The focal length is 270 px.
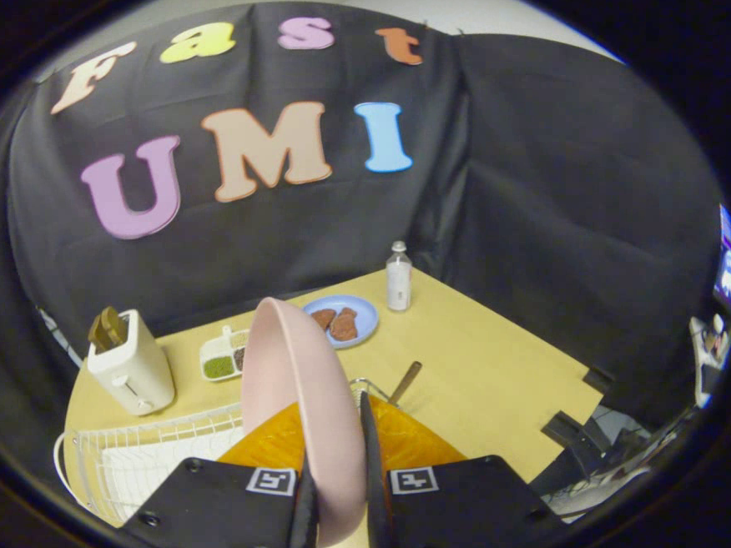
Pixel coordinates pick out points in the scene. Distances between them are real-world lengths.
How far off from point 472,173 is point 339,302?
37.14 inches

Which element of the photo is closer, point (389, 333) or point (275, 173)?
point (389, 333)

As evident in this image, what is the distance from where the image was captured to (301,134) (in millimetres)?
731

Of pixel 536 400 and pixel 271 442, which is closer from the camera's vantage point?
pixel 271 442

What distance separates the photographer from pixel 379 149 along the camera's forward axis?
0.889 m

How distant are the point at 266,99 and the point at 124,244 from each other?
64.3 centimetres

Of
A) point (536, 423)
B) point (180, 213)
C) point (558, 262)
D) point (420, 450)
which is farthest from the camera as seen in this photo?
point (558, 262)

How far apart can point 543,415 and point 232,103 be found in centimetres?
113.6

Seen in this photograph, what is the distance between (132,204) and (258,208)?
0.393m

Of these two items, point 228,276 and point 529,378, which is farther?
point 228,276

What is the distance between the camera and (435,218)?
3.726 feet

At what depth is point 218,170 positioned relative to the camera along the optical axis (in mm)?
645

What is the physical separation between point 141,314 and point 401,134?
1.170 meters

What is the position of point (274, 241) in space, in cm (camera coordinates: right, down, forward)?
(-28.8, -12.2, 82.9)

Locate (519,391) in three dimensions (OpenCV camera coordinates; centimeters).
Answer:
(30.7, 25.3, 42.4)

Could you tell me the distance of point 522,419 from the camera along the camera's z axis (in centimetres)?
36.0

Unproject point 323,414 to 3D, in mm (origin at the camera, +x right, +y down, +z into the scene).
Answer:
(-14, 57, 85)

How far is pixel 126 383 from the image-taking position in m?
0.290

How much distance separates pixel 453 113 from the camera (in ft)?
3.238

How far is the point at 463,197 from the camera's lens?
1.183 meters

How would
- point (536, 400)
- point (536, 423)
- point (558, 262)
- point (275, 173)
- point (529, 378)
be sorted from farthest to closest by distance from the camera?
point (558, 262) > point (275, 173) > point (529, 378) > point (536, 400) > point (536, 423)

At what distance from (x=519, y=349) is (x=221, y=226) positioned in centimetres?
88.1

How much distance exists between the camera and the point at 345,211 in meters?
0.920
